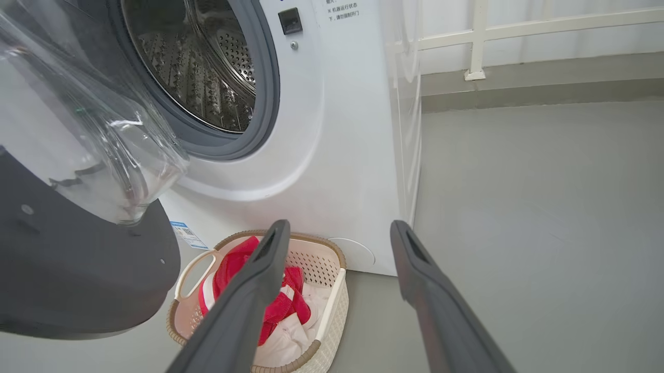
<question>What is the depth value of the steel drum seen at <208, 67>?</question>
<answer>63.9 cm</answer>
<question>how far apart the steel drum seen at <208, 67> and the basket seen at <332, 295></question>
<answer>61.9 cm</answer>
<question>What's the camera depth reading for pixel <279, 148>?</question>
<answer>40.2 cm</answer>
